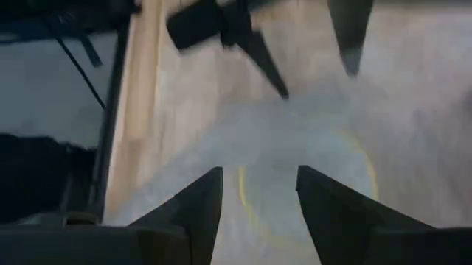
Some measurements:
<question>How far forward until the jaws are level with the wrap at 258,147? No need to be exact. Reply in plain English.</question>
<answer>Roughly 17 cm.</answer>
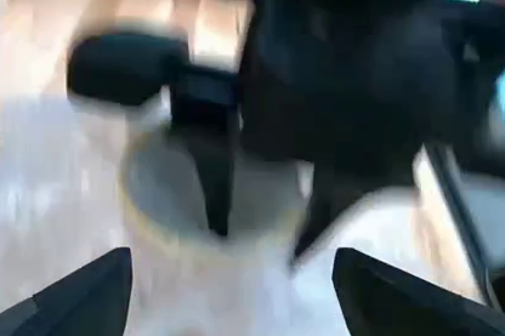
<question>How far forward until the jaws are level with the mug at 174,195? No need to be exact. Reply in plain English.</question>
<answer>Roughly 19 cm.</answer>
